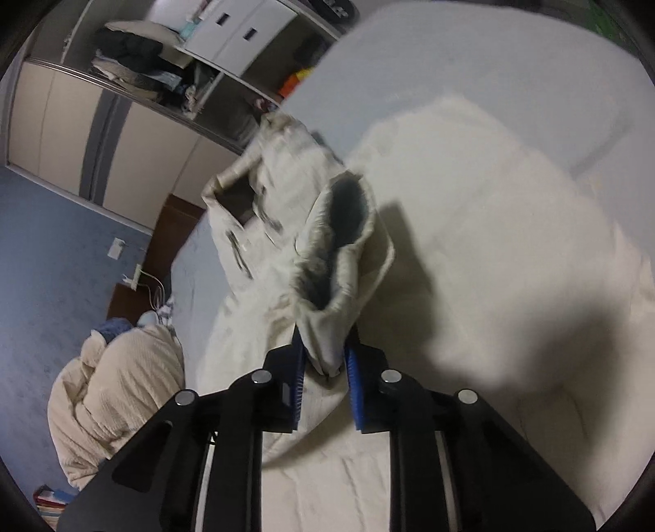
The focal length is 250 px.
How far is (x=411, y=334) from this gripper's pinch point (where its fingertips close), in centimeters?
5.3

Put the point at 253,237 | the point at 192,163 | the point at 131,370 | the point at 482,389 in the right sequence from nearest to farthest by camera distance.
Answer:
the point at 482,389 → the point at 253,237 → the point at 131,370 → the point at 192,163

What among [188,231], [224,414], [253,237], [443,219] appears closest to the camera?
[224,414]

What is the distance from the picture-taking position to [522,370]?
9.2 centimetres

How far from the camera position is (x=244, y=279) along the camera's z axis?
1.212 ft

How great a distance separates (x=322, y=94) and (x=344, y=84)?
8.4 cm

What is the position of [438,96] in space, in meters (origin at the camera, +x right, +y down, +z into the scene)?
(0.142, -0.218, 0.246)

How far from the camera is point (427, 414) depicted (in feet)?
0.197

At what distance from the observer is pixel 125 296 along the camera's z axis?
119.2 centimetres

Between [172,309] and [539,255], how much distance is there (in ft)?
4.369

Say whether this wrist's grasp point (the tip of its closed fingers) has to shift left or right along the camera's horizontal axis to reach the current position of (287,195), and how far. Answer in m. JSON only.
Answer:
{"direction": "left", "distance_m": 0.050}

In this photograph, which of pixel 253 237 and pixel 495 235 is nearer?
pixel 495 235

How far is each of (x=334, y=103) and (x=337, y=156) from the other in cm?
19.4

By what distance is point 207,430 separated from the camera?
0.065 m

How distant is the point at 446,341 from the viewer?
0.129 meters

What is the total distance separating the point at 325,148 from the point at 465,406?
0.317 meters

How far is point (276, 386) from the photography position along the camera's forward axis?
0.260ft

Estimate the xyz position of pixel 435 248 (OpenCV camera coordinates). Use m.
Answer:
(0.069, -0.012, 0.152)

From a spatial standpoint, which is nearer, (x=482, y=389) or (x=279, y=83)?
(x=482, y=389)

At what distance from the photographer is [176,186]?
1.381 m

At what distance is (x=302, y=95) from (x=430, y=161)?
62.4 centimetres

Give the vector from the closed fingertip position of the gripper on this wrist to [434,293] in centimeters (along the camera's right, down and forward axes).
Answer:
(6.4, -2.1, 1.3)

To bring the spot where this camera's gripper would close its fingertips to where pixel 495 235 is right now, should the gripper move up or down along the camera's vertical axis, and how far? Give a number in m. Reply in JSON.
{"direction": "up", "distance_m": 0.054}

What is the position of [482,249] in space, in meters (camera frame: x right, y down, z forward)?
(0.087, -0.010, 0.123)

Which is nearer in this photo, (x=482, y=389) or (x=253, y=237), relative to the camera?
(x=482, y=389)

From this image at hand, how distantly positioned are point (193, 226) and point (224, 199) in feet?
2.674

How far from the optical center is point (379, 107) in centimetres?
32.9
